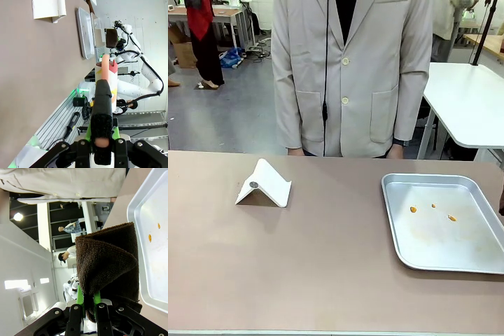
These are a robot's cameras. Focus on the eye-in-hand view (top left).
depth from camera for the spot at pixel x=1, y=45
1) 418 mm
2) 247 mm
2) 247 mm
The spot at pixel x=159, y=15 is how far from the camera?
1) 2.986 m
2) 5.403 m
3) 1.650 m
1) 2.986 m
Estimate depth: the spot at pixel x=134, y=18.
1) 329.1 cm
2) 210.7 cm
1) 329.1 cm
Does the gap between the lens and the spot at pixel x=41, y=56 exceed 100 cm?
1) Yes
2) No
2) No
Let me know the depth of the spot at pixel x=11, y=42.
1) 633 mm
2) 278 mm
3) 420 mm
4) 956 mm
2) 278 mm
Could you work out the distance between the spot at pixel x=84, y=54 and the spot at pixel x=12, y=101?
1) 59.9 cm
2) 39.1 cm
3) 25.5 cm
1) 59.9 cm
